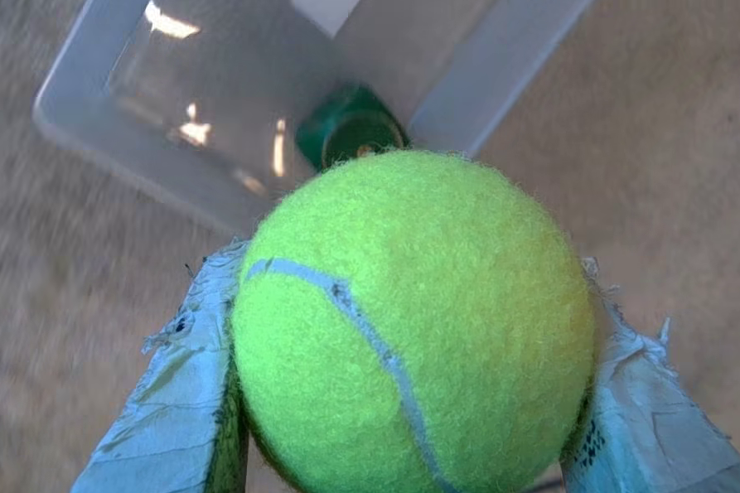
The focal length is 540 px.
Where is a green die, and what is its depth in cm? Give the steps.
Position in the image: (348, 132)
Endpoints: (312, 165), (387, 106)
Apparent span = sqrt((387 - 312)^2 + (165 - 106)^2) = 95 px
Real span ≈ 4.9 cm
Distance = focal length * real span / apparent span = 540 * 4.9 / 95 = 27.9 cm
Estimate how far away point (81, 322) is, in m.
0.338
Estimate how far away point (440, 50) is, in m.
0.319
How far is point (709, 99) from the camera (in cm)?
37.1
